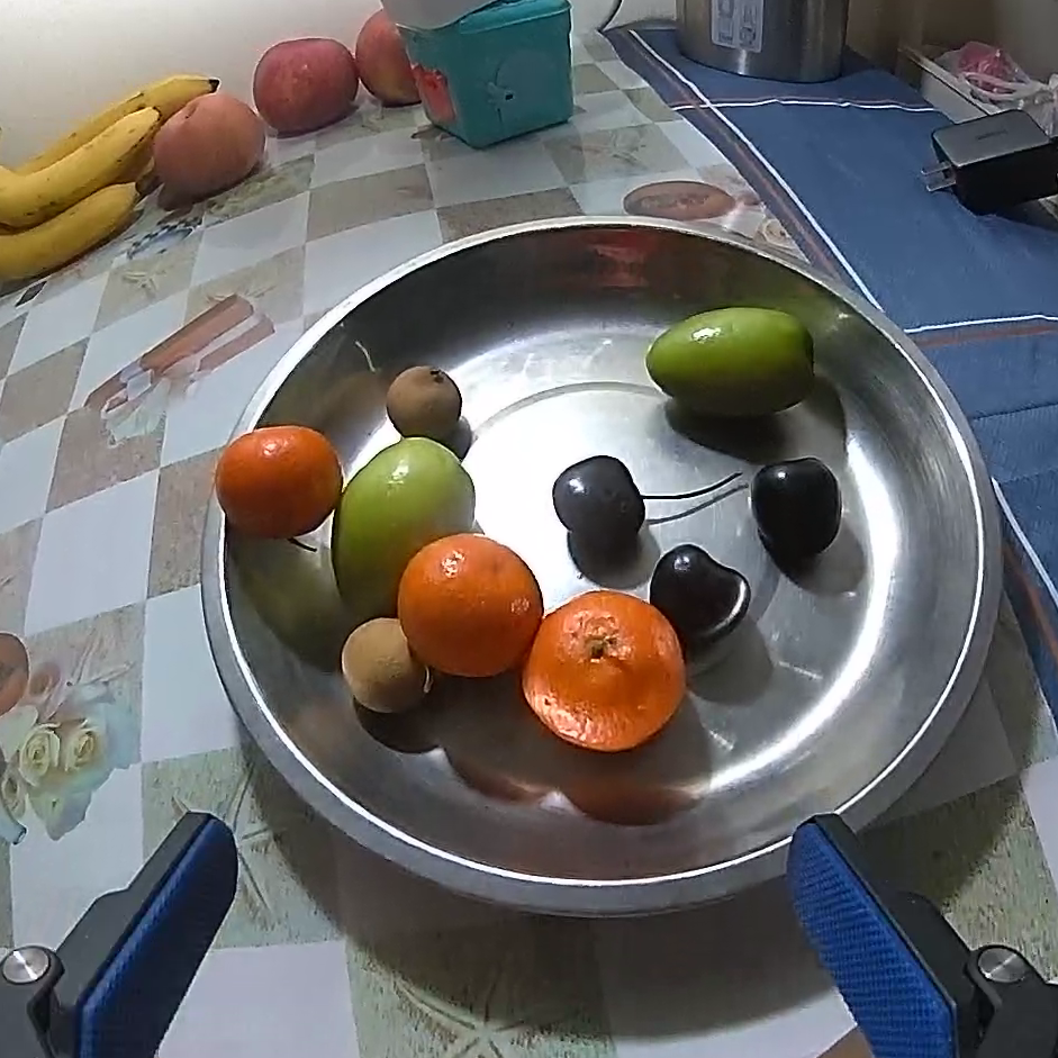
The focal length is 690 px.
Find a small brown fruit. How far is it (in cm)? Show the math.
Location: (419, 399)
Edges: (387, 396), (462, 407)
Size in pixels = sqrt((462 - 387)^2 + (407 - 396)^2) = 76 px
Actual size: about 2.5 cm
Distance = focal length * actual size / size in pixels = 690 * 2.5 / 76 = 22.7 cm
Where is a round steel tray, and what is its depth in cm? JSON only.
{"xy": [832, 698], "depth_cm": 17.8}
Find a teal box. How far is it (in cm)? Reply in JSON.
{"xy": [495, 74], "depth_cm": 27.9}
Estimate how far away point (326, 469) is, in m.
0.184
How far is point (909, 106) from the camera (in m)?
0.318
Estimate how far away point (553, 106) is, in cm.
31.2
